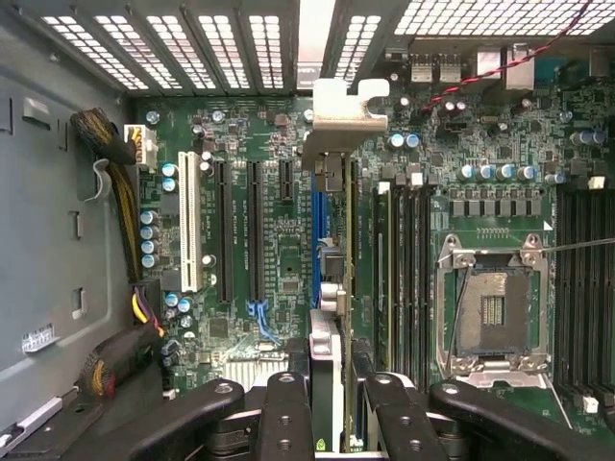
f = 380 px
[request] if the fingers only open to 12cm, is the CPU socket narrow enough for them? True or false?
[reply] True
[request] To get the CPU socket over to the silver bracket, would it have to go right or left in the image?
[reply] Left
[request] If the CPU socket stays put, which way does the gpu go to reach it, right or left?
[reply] Right
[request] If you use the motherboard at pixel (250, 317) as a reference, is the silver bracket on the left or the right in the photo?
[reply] Right
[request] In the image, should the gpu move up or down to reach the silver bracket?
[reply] Up
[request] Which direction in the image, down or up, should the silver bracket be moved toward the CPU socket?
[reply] Down
